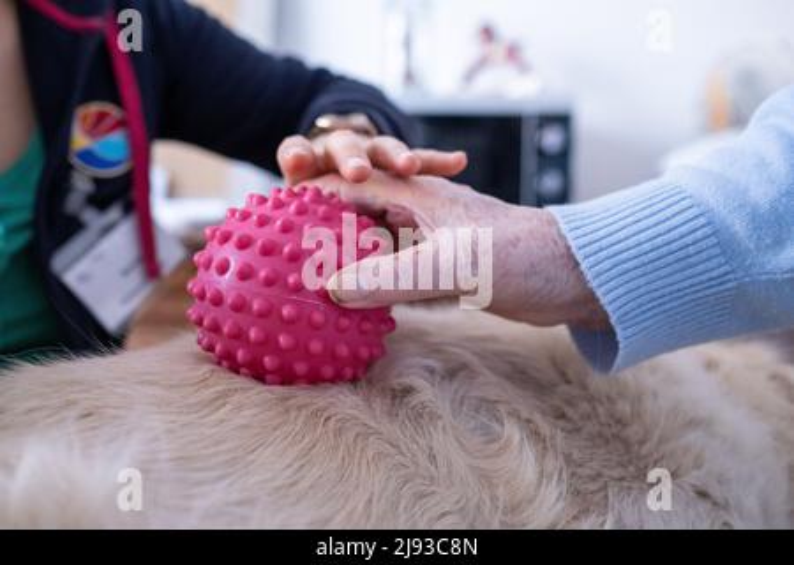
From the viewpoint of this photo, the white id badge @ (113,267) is 928 mm away.
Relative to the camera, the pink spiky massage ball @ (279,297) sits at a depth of 585 mm.
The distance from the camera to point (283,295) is 585 mm.
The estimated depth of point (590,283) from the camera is 627 mm.
